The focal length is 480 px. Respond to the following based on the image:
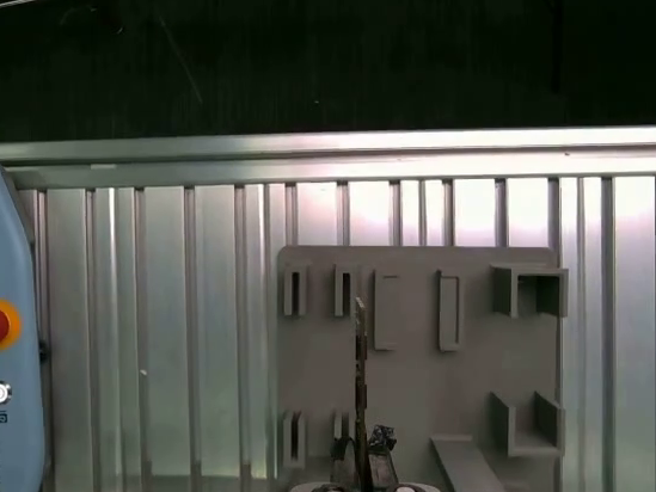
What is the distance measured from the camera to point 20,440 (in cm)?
33.5

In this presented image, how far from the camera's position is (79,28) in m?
1.21

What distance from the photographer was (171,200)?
0.37m

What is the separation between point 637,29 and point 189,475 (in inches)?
54.02

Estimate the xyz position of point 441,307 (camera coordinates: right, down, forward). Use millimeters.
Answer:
(82, 45, 341)

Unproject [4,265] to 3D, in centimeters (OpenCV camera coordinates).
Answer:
(-23.2, 1.4, 33.6)

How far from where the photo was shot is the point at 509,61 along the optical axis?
1165 millimetres

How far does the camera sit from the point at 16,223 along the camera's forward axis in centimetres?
34.0

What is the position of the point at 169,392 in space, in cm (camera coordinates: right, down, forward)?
(-12.4, 11.4, 36.4)

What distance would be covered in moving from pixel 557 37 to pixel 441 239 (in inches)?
41.87

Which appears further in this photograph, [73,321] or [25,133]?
[25,133]

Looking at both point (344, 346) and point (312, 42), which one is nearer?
point (344, 346)

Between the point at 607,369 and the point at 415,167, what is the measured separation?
210mm

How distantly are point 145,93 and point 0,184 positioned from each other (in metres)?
0.95

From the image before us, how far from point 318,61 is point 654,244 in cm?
98.2

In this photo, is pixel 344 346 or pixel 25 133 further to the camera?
pixel 25 133

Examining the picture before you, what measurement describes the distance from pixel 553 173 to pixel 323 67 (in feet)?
3.04

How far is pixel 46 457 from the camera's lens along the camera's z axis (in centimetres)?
34.5

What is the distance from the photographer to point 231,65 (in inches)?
46.80

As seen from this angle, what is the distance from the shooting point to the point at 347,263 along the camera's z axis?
0.35 metres

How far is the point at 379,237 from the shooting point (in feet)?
1.18
